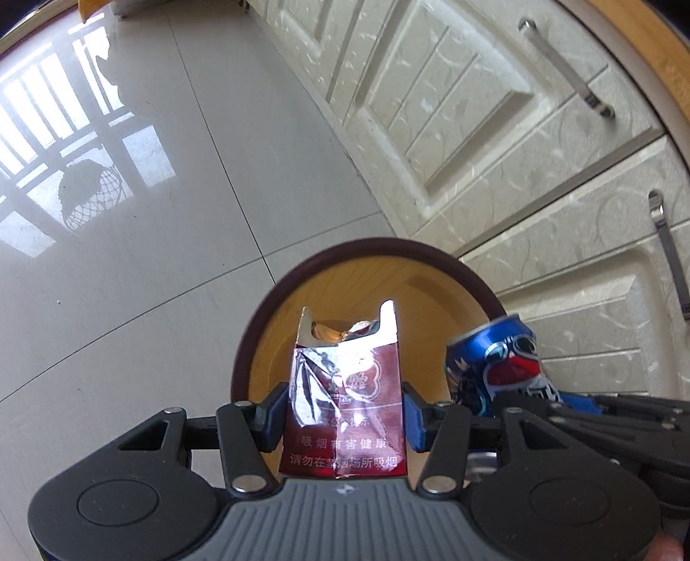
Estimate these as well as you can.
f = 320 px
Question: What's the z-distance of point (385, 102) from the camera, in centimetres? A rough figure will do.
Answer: 36

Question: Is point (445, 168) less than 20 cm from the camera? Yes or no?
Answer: no

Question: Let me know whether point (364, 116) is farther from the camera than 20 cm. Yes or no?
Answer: yes

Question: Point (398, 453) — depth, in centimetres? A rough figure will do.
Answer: 11

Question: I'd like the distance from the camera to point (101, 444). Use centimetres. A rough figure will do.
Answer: 38

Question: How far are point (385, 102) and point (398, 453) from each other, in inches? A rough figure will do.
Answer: 17

